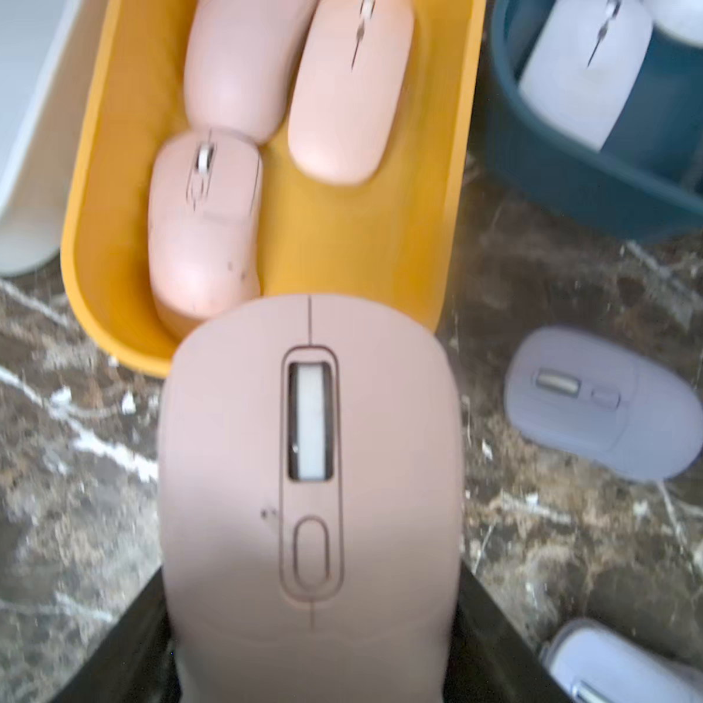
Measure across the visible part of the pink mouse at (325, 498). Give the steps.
Physical span ≈ 5.7 cm
Edge pixels: (158, 498), (463, 498)
Apparent span = 463 - 158 = 305 px
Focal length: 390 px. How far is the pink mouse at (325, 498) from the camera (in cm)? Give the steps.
Distance from the camera = focal length · physical span / apparent span = 390 · 5.7 / 305 = 7.3 cm
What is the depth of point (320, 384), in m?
0.073
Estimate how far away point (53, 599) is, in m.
0.223
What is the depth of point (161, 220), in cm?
19.8
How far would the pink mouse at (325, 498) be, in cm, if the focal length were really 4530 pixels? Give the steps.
Distance from the camera = focal length · physical span / apparent span = 4530 · 5.7 / 305 = 84.7 cm
